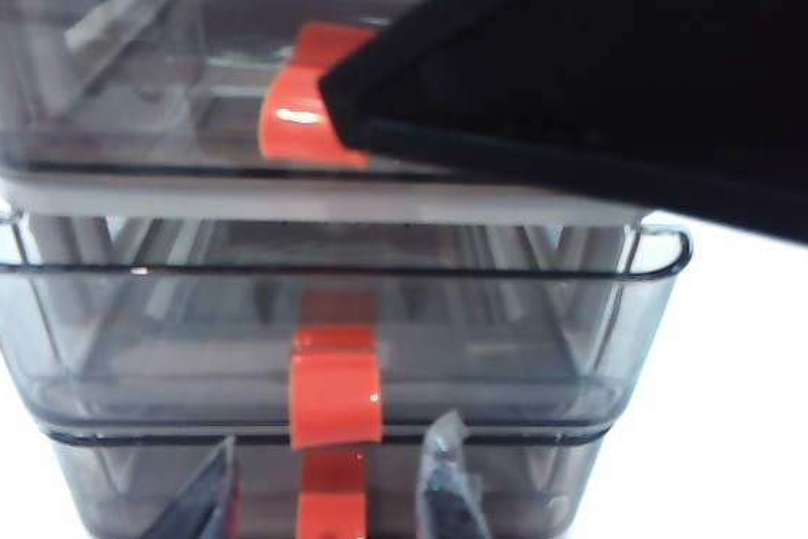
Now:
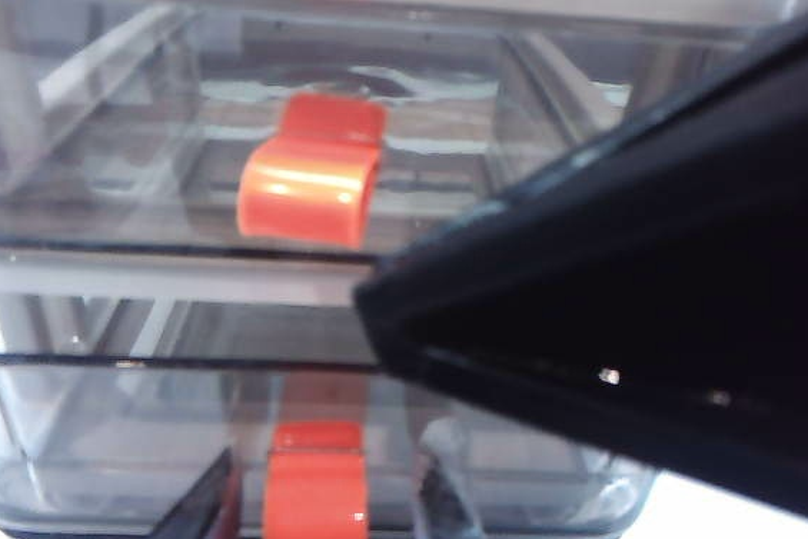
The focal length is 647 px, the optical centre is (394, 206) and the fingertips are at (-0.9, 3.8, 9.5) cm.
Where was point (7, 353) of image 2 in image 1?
[47, 264]
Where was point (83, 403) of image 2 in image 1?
[118, 326]
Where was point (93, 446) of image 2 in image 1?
[128, 364]
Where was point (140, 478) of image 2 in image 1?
[173, 384]
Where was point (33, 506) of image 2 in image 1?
[75, 414]
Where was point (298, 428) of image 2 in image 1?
[315, 331]
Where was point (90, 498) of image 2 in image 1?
[126, 407]
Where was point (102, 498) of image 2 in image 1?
[136, 407]
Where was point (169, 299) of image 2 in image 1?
[195, 219]
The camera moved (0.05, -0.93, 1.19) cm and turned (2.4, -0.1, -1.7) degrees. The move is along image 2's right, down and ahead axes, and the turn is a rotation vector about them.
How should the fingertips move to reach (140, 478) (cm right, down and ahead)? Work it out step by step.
Match in image 1: (173, 384)
Lens distortion: small
Corrected for the turn = (173, 384) rotated by (-2.4, 0.1, 1.7) degrees = (166, 407)
Parallax in y = 407 − 478 = -71 px
Pixels from centre = 407 − 206 = 201 px
Depth = (focal length × move down − pixels from centre × move ahead) ÷ parallax = (647 × (-0.93) − 201 × 1.19) ÷ (-71) = (-601.71 − 239.19) ÷ (-71) = -840.9 ÷ (-71) = 11.8 cm
Right of the camera = (x − centre x) × depth ÷ focal length = (140 − 394) × 11.8 ÷ 647 = -4.6 cm
Down from the camera = (y − centre y) × depth ÷ focal length = (478 − 206) × 11.8 ÷ 647 = 5.0 cm
Offset = (right, down, depth) − fingertips = (-4.6, 5.0, 11.8) − (-0.9, 3.8, 9.5) = (-3.7, 1.2, 2.3) cm
Between the fingers? no
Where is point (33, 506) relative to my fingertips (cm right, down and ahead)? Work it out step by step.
Match in image 1: (75, 414)
Lens distortion: small
Corrected for the turn = (75, 414) rotated by (-2.4, 0.1, 1.7) degrees = (65, 434)
Parallax in y = 434 − 506 = -72 px
Pixels from centre = 434 − 206 = 228 px
Depth = (focal length × move down − pixels from centre × move ahead) ÷ parallax = (647 × (-0.93) − 228 × 1.19) ÷ (-72) = (-601.71 − 271.32) ÷ (-72) = -873.03 ÷ (-72) = 12.1 cm
Right of the camera = (x − centre x) × depth ÷ focal length = (33 − 394) × 12.1 ÷ 647 = -6.8 cm
Down from the camera = (y − centre y) × depth ÷ focal length = (506 − 206) × 12.1 ÷ 647 = 5.6 cm
Offset = (right, down, depth) − fingertips = (-6.8, 5.6, 12.1) − (-0.9, 3.8, 9.5) = (-5.9, 1.8, 2.6) cm
Between the fingers? no
